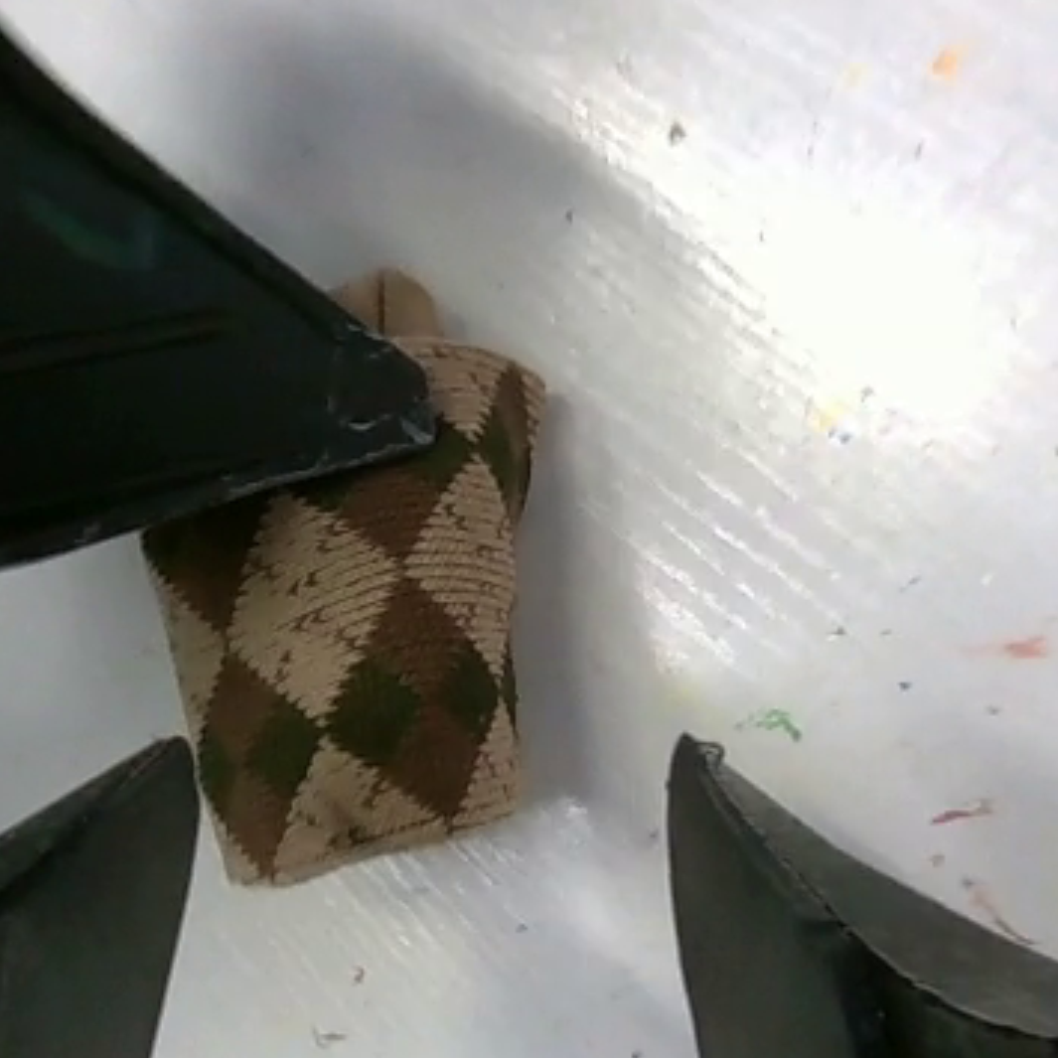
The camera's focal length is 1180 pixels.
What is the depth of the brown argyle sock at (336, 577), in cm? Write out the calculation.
Physical size ≈ 5.7 cm
Edges: (154, 566), (514, 589)
Apparent size = √((514 - 154)² + (589 - 566)²) = 361 px
Depth = focal length × physical size / apparent size = 1180 × 5.7 / 361 = 18.6 cm
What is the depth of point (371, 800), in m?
0.170
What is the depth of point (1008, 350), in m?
0.180
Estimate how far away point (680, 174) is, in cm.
20.2
